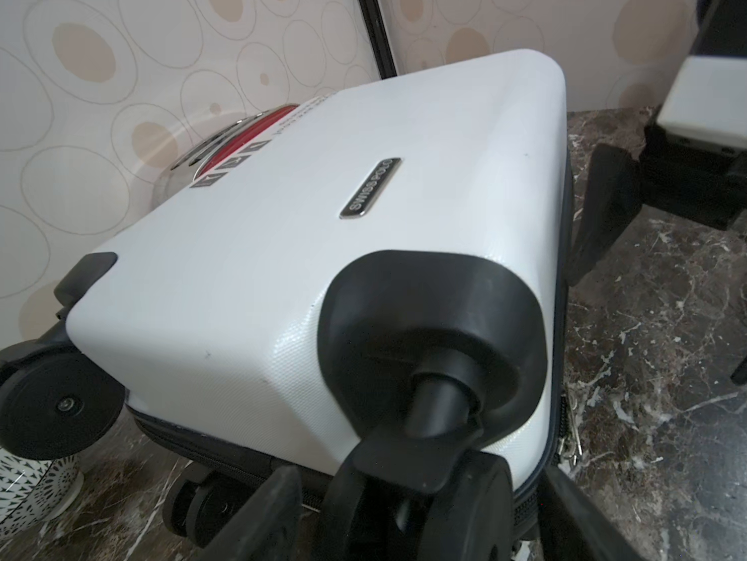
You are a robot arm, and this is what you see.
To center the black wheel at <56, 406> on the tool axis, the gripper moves 21 cm left and 6 cm down.
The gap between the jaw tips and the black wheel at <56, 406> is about 24 cm.
